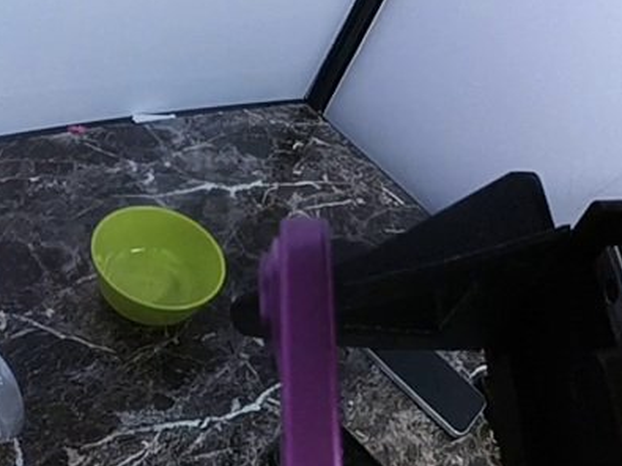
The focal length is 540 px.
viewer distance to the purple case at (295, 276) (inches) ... 3.0
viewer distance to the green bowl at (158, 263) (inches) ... 18.5
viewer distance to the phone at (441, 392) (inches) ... 19.9
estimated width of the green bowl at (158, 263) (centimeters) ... 10.9
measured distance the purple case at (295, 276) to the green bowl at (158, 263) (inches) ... 16.4
